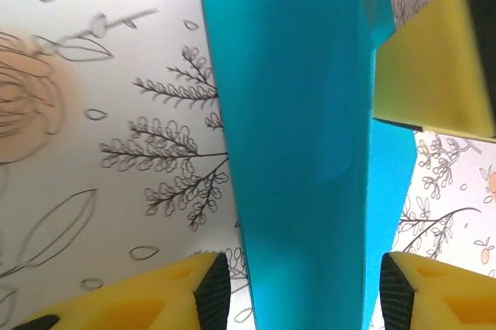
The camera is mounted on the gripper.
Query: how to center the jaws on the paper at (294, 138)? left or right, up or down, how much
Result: 0.3 cm to the left, 1.0 cm up
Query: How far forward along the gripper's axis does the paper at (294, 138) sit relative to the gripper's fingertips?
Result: about 5.0 cm
